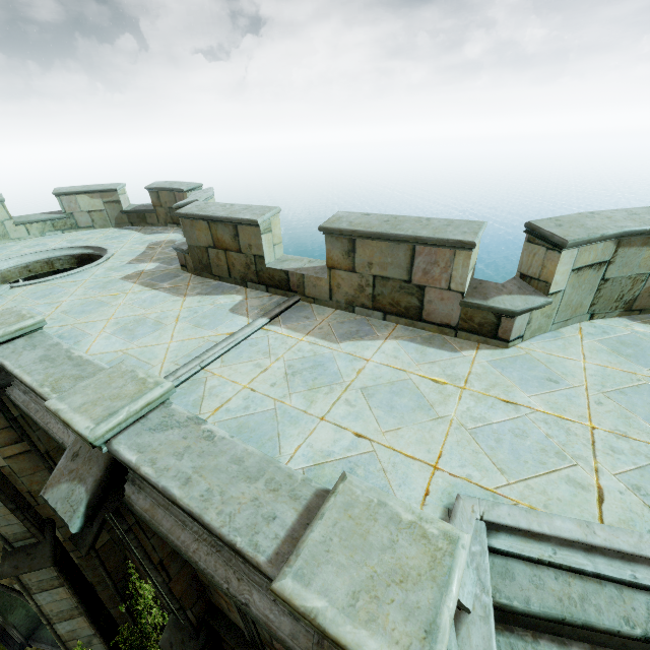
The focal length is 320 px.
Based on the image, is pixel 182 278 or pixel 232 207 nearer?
pixel 232 207

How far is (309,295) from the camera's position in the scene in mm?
6023

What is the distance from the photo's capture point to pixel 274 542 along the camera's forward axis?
7.74 ft

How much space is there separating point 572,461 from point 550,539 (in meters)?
0.89

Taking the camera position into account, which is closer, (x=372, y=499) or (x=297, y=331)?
(x=372, y=499)

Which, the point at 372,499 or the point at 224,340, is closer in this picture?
the point at 372,499

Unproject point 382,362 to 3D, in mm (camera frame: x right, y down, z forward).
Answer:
(780, 504, 4418)

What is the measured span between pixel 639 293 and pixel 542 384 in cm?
268

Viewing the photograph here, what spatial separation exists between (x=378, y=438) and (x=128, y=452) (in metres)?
2.44

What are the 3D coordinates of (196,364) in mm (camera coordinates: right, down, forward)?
(-1754, 534, 4438)

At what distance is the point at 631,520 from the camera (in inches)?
99.1

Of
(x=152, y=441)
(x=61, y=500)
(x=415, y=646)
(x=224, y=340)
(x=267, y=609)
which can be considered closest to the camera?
(x=415, y=646)

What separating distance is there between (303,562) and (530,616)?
1.63 metres

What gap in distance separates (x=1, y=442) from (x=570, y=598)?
8.67 m

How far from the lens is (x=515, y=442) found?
10.5 feet

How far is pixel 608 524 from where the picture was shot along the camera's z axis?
2500 millimetres

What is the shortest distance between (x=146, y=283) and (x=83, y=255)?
5.08 meters

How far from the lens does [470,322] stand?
4609 millimetres

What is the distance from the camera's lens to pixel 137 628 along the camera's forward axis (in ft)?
30.1

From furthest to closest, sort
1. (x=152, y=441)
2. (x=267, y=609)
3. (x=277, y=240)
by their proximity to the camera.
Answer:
(x=277, y=240) → (x=152, y=441) → (x=267, y=609)

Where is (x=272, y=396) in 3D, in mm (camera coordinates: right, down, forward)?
(-633, 867, 3936)

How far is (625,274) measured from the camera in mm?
4723

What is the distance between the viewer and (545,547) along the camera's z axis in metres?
2.43
